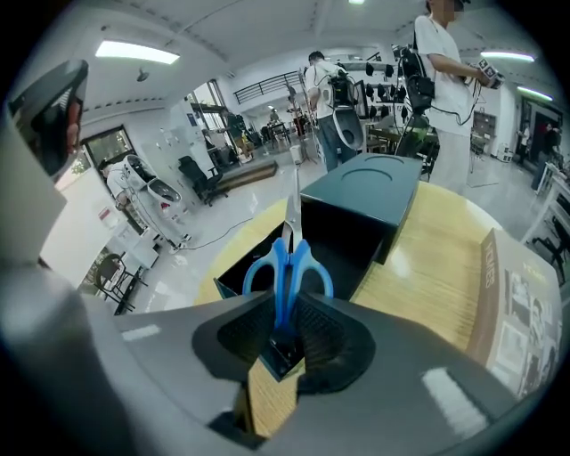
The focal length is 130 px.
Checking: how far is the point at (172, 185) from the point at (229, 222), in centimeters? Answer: About 163.0 cm apart.
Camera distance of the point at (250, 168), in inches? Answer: 115.4 in from the camera.
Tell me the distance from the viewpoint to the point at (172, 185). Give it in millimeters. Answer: 2114 mm, roughly.
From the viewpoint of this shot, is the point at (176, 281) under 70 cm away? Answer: No.
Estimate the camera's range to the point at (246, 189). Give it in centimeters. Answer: The depth is 258.5 cm.
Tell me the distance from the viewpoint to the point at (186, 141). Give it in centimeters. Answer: The camera is 241.0 cm from the point at (186, 141).
